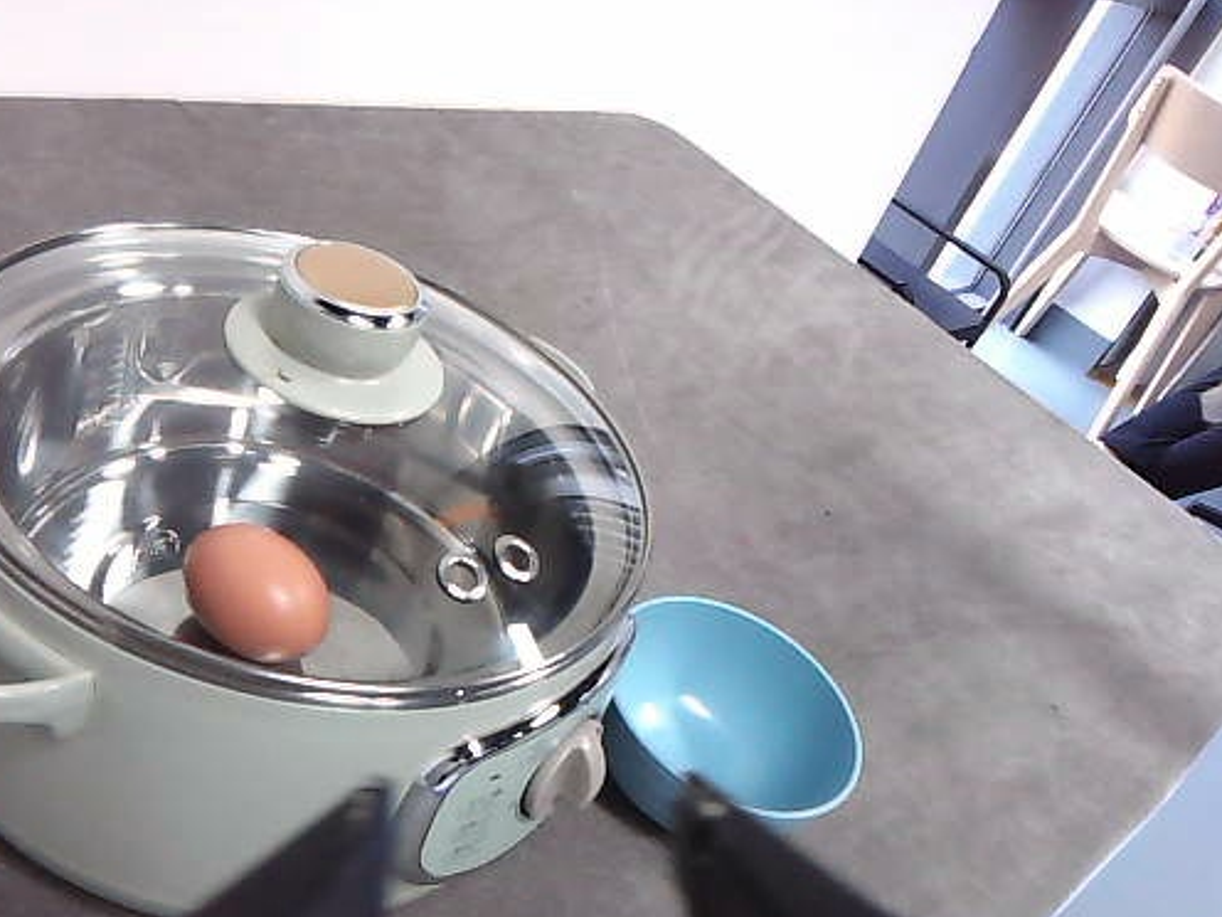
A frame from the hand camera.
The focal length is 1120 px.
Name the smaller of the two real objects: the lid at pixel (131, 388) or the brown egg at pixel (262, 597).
brown egg
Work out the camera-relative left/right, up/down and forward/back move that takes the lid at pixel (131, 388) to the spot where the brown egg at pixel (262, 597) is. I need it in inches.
2.1 to the right, 3.0 down, 0.7 back
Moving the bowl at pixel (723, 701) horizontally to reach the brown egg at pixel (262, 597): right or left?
left
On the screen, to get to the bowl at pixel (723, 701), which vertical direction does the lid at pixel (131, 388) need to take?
down
